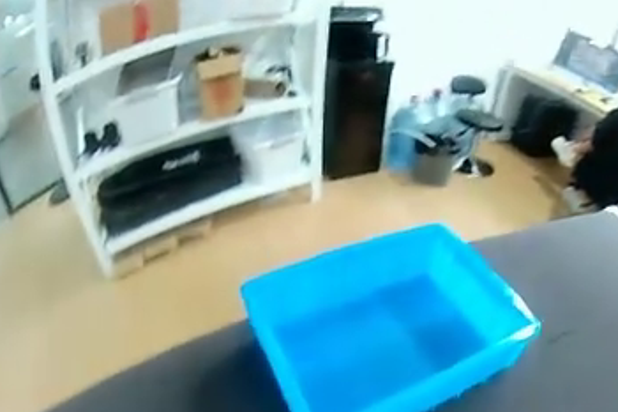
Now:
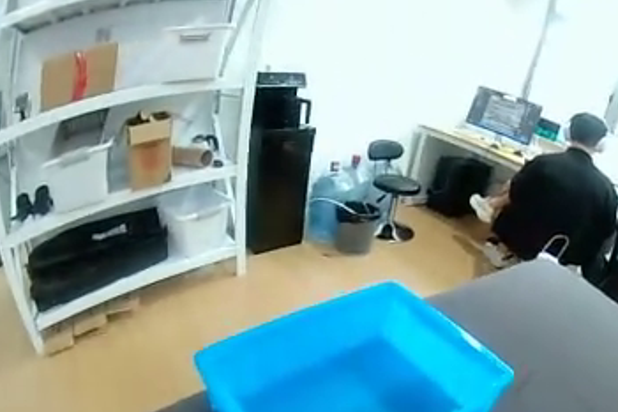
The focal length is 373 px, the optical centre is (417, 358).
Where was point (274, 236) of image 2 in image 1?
[351, 164]
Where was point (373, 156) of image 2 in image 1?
[456, 90]
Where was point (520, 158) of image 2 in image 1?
[605, 105]
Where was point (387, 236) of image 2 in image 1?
[466, 170]
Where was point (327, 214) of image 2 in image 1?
[405, 146]
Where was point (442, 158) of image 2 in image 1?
[527, 97]
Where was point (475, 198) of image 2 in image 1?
[559, 141]
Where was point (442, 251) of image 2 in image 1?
[520, 191]
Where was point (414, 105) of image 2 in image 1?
[497, 43]
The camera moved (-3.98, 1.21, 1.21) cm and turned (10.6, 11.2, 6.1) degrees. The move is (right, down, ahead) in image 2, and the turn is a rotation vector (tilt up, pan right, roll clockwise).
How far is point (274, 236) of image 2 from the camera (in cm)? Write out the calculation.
Same point in image 1: (351, 164)
Lens distortion: too large to triangulate
Depth ≈ 186.2 cm
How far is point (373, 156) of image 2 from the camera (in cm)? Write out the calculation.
Same point in image 1: (456, 90)
Lens distortion: too large to triangulate
Depth ≈ 207.9 cm
